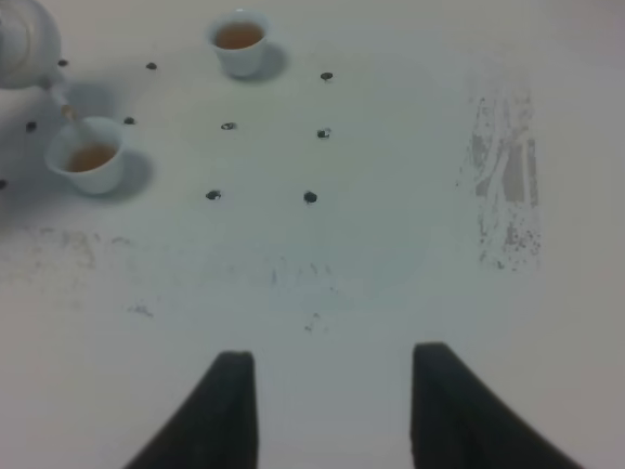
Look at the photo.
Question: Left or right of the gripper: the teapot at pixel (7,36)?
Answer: Left, as far as I can tell.

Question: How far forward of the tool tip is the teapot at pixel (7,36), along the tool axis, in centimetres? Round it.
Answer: Close to 35 centimetres.

